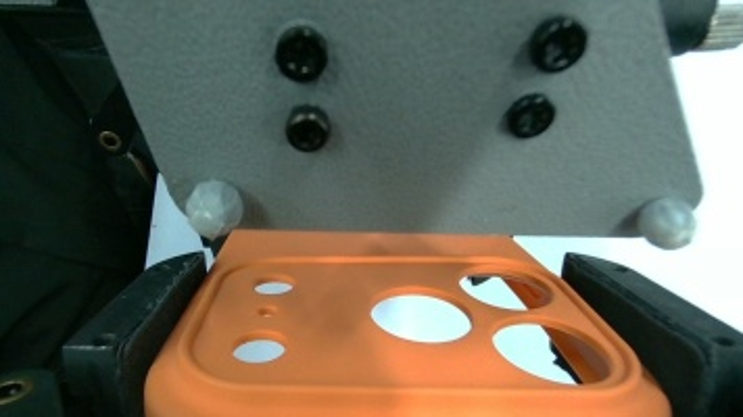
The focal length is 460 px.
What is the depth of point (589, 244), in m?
0.24
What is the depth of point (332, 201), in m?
0.06
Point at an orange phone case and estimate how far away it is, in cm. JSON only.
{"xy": [380, 415], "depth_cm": 5.4}
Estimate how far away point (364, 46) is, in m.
0.05
